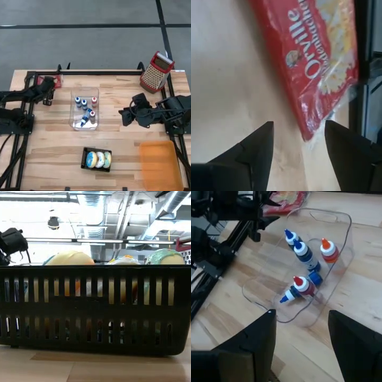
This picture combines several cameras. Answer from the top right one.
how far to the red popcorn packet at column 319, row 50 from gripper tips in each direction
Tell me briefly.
About 1.6cm to the right, 4.4cm up and 4.3cm forward.
